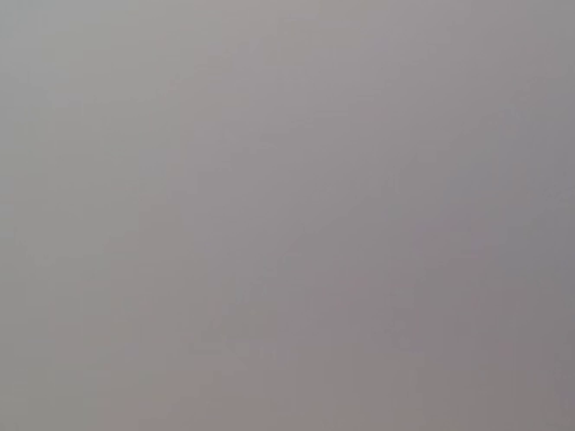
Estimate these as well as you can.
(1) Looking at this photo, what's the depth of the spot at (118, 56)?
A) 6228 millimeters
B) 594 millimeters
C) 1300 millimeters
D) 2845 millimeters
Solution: B
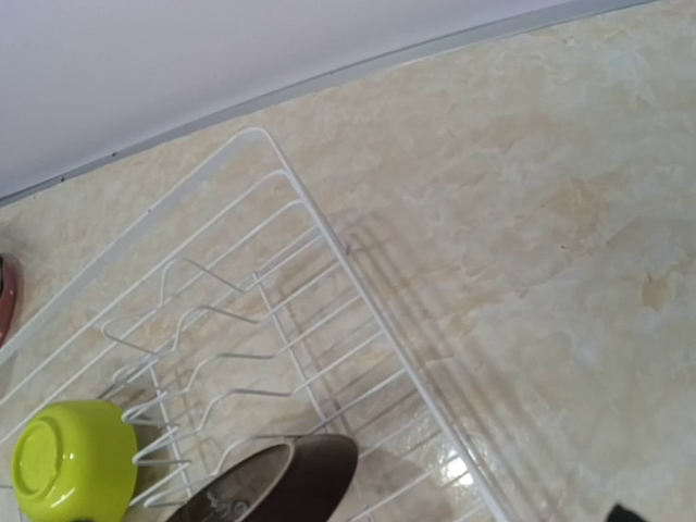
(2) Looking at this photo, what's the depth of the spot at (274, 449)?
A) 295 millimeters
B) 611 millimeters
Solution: A
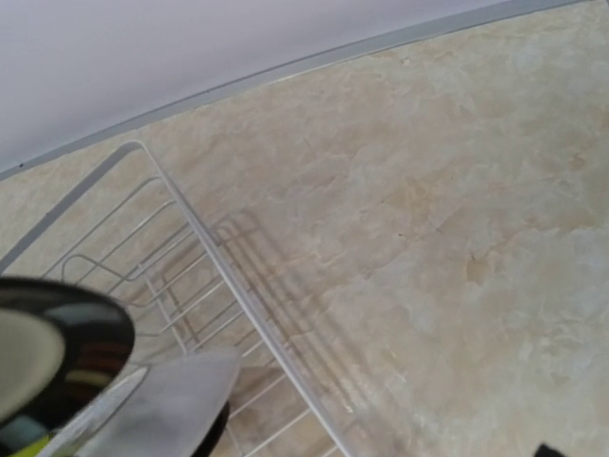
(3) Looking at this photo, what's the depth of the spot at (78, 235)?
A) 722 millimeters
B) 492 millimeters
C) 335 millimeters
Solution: B
